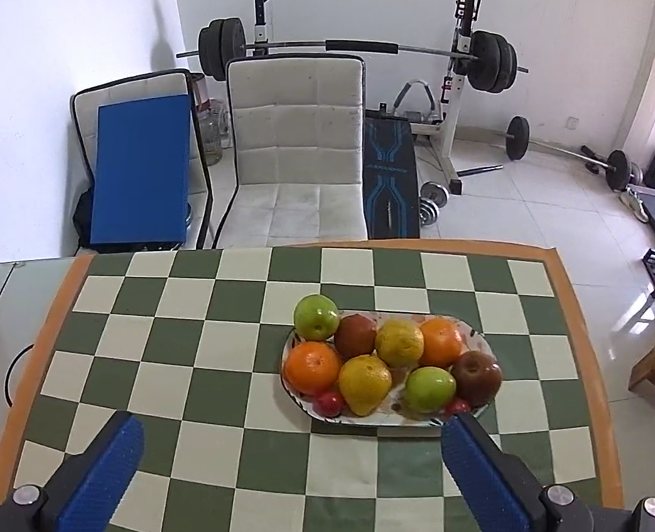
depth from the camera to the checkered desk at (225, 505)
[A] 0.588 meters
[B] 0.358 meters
B
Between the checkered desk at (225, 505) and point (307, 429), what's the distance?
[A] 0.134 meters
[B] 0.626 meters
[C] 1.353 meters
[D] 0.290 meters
A
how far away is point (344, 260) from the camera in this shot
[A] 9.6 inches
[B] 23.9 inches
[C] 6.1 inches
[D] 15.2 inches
B
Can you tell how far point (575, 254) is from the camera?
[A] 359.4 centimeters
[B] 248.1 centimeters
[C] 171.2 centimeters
C
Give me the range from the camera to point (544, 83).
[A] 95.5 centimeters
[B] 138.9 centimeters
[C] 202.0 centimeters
C
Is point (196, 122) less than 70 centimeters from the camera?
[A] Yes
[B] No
B
